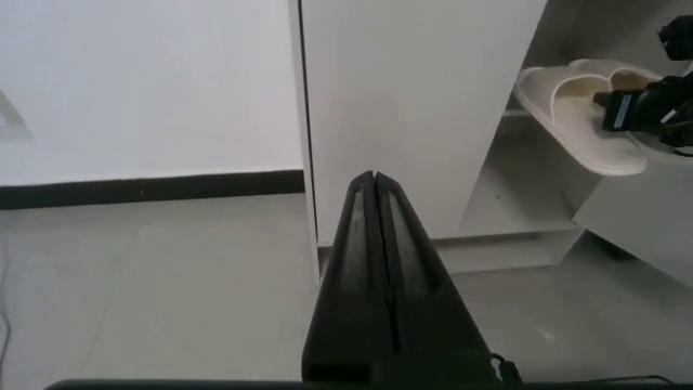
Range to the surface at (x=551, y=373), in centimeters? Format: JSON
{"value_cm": 62.8}

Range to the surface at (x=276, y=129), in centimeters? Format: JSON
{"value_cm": 77.6}

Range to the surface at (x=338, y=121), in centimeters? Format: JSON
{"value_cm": 44.9}

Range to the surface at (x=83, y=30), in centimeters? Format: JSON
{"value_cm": 60.7}

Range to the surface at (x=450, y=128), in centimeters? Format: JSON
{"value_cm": 47.7}

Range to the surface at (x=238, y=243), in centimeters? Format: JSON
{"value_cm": 80.8}

